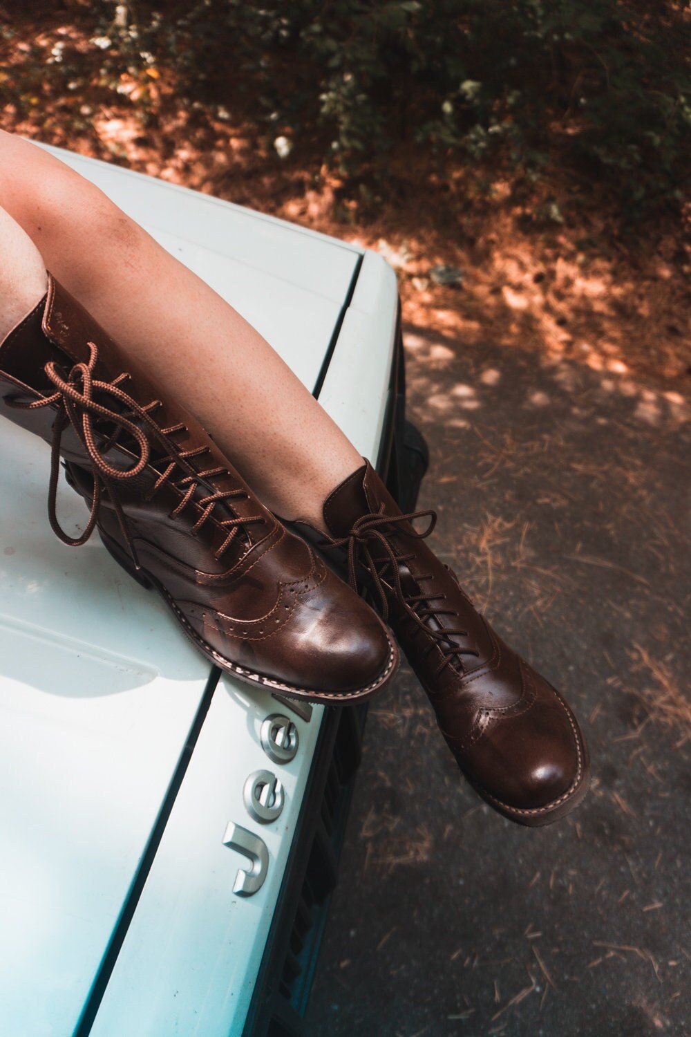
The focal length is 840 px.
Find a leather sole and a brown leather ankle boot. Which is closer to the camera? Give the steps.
Leather sole: pixel (238, 669), depth ≈ 48.3 cm
Brown leather ankle boot: pixel (460, 661), depth ≈ 57.8 cm
Compare the depths: 48.3 < 57.8
Closer: leather sole
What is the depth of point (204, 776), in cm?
43.9
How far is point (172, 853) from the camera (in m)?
0.417
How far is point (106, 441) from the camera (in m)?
0.481
